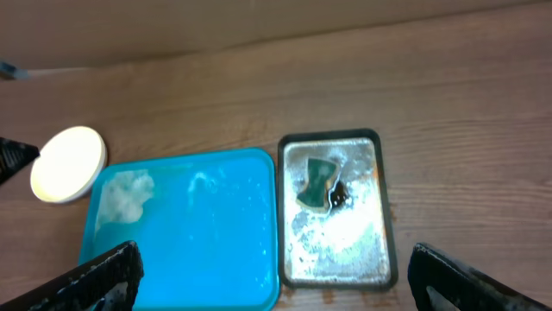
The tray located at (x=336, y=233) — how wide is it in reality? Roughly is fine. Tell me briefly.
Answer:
It measures about 8 in.
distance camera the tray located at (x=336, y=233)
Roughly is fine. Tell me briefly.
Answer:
Estimated at 19 in.
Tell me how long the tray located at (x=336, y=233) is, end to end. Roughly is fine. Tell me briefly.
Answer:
Roughly 11 in.
